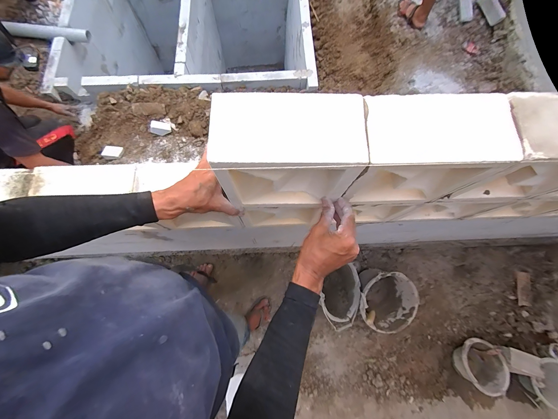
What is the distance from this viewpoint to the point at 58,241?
1.206ft

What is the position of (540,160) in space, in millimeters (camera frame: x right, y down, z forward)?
(331, -62, 314)

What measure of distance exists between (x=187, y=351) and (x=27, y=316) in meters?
0.184

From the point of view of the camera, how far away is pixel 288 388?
1.149 feet

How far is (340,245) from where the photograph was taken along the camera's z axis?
39.4cm

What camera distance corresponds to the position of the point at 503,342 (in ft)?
4.314

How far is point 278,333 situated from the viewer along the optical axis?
376 millimetres

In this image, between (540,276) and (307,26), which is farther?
(307,26)

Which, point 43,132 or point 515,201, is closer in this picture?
point 515,201

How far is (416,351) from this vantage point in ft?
4.479

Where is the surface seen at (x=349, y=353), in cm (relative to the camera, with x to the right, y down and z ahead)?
(38.3, 78.1, 134.9)

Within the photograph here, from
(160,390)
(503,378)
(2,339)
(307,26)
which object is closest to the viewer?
(2,339)

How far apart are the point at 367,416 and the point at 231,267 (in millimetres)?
1062

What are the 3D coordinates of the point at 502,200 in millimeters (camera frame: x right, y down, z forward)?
(459, -19, 509)

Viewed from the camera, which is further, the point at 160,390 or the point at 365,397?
the point at 365,397

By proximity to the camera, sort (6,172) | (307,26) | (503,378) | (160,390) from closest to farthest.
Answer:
1. (160,390)
2. (6,172)
3. (503,378)
4. (307,26)

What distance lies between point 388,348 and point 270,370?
4.187 feet

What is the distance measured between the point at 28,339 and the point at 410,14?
210.6 centimetres

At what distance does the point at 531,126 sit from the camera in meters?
0.323

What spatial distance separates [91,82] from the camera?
5.244ft

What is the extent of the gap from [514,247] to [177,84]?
2190mm

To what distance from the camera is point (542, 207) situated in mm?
574

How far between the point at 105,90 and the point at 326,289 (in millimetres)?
1825
